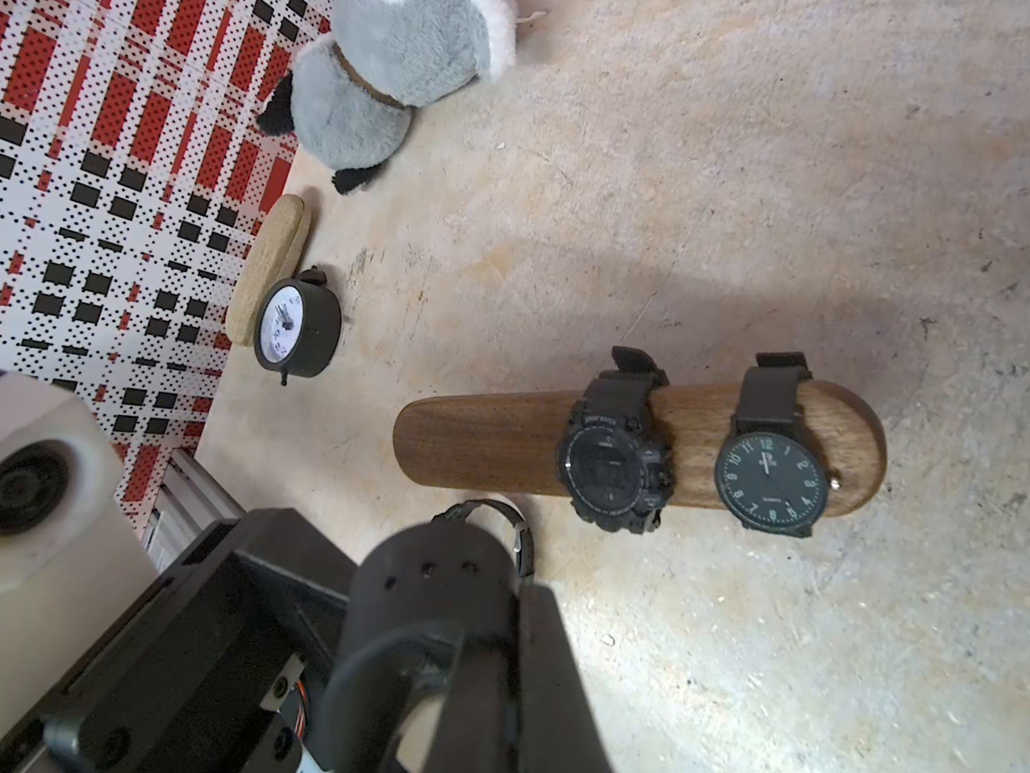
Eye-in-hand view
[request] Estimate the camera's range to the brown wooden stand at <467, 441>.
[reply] Depth: 0.307 m.
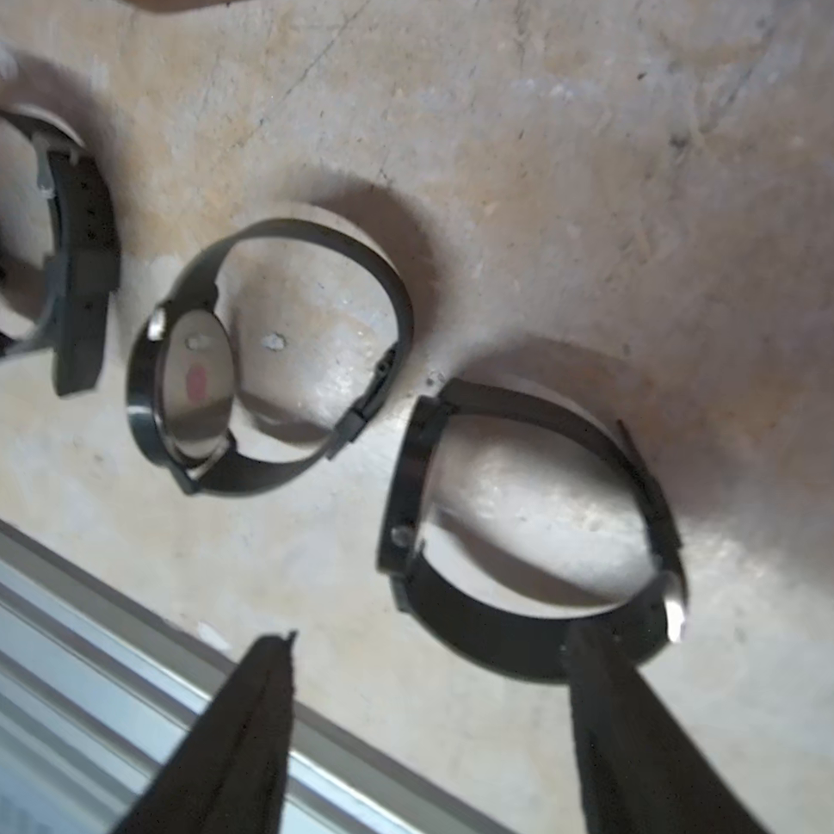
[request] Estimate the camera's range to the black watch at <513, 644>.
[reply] Depth: 0.142 m.
